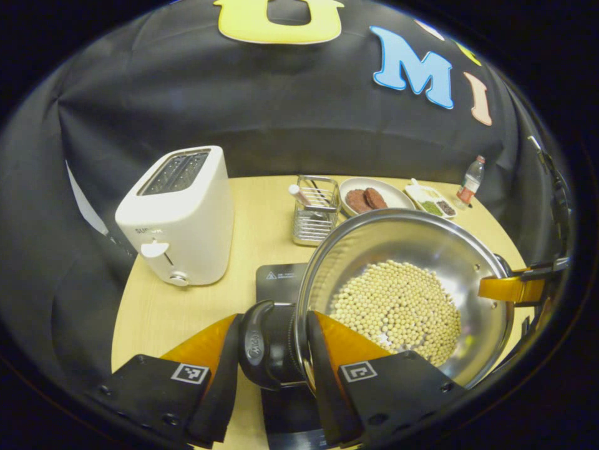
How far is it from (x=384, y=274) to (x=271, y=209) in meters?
0.310

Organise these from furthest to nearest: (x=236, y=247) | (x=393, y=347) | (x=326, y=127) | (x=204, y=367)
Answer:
(x=326, y=127)
(x=236, y=247)
(x=393, y=347)
(x=204, y=367)

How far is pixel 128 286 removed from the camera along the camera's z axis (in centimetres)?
25.4

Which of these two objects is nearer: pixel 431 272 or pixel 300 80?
pixel 431 272

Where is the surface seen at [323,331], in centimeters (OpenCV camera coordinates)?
(1.7, 7.4, 10.7)

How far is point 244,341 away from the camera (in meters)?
0.099

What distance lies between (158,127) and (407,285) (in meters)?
0.673

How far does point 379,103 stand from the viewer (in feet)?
1.513

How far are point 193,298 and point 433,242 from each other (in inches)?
14.52

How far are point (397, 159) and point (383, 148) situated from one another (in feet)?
0.266

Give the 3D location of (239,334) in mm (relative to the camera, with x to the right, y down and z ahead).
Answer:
(-36, 80, 106)

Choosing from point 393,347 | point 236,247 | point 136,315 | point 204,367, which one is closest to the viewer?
point 204,367

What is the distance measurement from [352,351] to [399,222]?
18.2cm

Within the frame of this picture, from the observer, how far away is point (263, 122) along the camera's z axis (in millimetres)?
464

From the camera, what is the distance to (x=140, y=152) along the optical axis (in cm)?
41.6

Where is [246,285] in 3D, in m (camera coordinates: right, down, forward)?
(-0.084, 0.114, 0.304)

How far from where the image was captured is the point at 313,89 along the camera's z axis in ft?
1.359

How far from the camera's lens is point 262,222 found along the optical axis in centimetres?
42.5

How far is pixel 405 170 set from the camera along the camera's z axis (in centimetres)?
65.6

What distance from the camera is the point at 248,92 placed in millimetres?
393

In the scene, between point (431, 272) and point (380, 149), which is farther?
point (380, 149)

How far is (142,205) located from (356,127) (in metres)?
0.579

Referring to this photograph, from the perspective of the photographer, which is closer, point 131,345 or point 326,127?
point 131,345
